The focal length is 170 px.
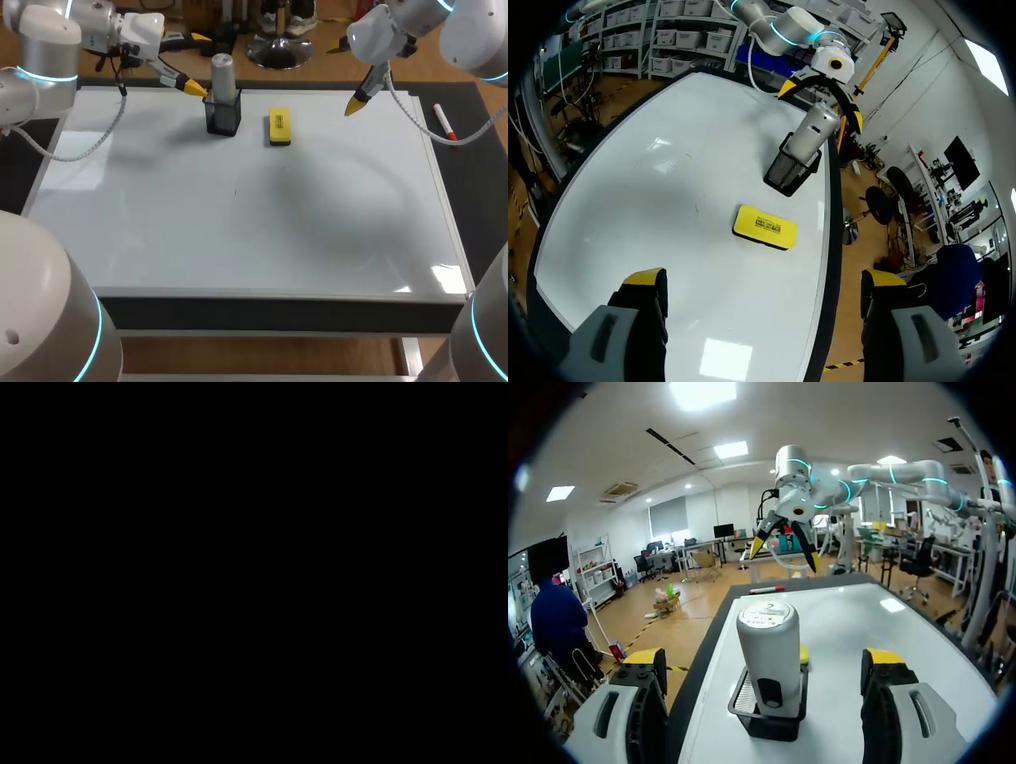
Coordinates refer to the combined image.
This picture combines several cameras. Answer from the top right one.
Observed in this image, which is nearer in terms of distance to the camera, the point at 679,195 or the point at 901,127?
the point at 679,195

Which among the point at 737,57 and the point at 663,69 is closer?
the point at 737,57

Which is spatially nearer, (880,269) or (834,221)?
(834,221)

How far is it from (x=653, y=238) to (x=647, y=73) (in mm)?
2734

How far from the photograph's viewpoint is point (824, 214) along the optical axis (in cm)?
38.2

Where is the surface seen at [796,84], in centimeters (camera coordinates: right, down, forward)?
(6.2, -19.4, 27.0)

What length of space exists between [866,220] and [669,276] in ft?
6.35

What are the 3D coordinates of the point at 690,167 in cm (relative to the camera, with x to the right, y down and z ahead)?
(-14.5, -4.9, 33.0)

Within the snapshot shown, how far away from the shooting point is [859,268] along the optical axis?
129.5 cm

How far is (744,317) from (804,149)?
11.51 inches

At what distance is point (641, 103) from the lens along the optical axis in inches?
15.02

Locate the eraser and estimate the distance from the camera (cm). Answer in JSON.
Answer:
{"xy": [766, 227], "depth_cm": 28.9}

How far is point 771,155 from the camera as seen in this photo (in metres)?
0.42

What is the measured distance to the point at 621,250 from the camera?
0.20m

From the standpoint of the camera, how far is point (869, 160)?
240.0 centimetres

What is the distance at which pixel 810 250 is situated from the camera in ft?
1.06

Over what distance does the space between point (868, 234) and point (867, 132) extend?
1656 millimetres

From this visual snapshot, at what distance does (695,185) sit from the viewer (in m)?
0.31
